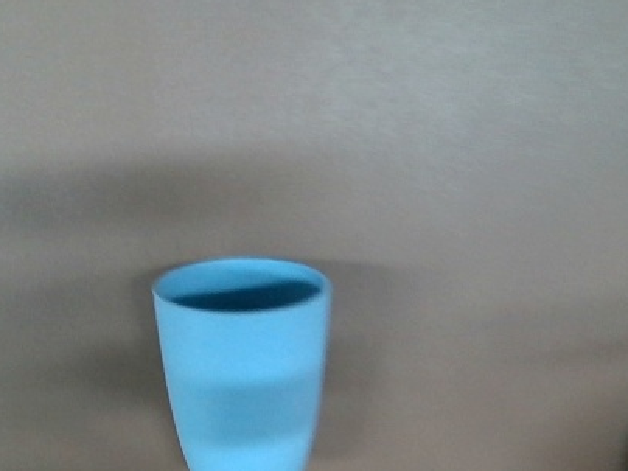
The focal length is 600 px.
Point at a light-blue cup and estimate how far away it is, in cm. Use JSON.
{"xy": [241, 322], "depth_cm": 22.5}
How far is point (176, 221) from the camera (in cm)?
26.4
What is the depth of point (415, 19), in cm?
24.1
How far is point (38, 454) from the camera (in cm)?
29.5
